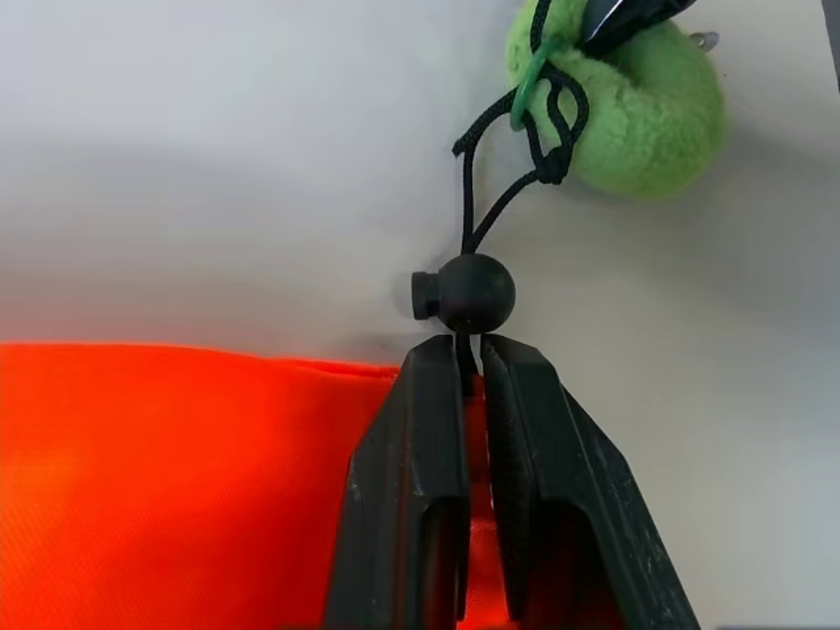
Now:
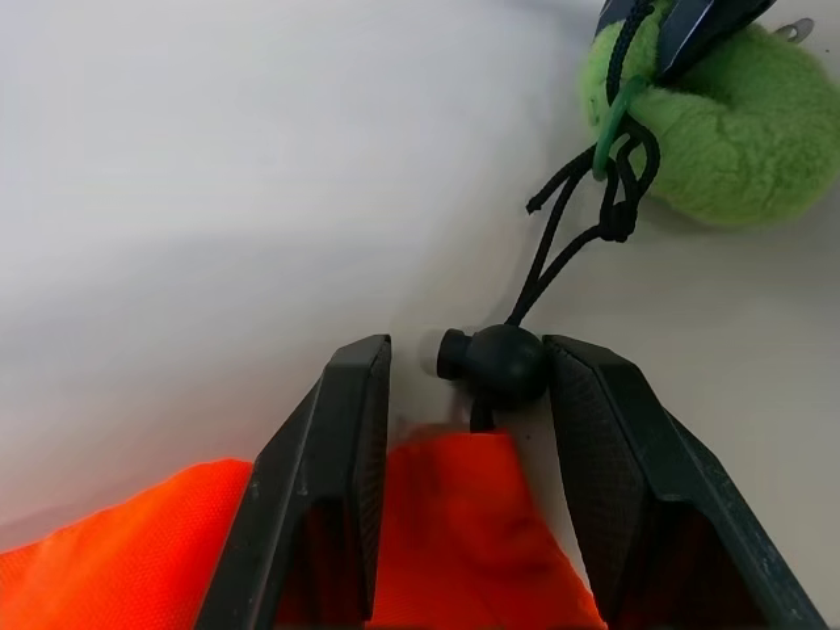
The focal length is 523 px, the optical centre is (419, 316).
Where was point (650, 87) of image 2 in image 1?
[569, 48]
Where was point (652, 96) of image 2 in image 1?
[569, 56]
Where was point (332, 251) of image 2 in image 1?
[243, 135]
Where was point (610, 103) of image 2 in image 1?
[533, 53]
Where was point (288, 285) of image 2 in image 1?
[190, 156]
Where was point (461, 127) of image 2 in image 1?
[396, 52]
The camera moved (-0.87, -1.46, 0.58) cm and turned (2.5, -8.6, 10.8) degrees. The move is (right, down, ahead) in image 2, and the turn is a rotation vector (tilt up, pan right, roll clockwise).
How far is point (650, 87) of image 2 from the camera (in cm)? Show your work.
Match in image 1: (569, 48)
Lens distortion: small
Corrected for the turn = (569, 48) rotated by (-2.5, 8.6, -10.8) degrees = (600, 33)
Disparity in y = 33 - 87 = -54 px
Pixels from centre = 33 - 316 = -283 px
Depth = (focal length × move down - pixels from centre × move ahead) / disparity = (523 × (-1.46) - (-283) × 0.58) / (-54) = (-763.58 - (-164.14)) / (-54) = -599.44 / (-54) = 11.1 cm
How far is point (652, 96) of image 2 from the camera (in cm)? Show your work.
Match in image 1: (569, 56)
Lens distortion: small
Corrected for the turn = (569, 56) rotated by (-2.5, 8.6, -10.8) degrees = (601, 41)
Disparity in y = 41 - 96 = -55 px
Pixels from centre = 41 - 316 = -275 px
Depth = (focal length × move down - pixels from centre × move ahead) / disparity = (523 × (-1.46) - (-275) × 0.58) / (-55) = (-763.58 - (-159.5)) / (-55) = -604.08 / (-55) = 11.0 cm
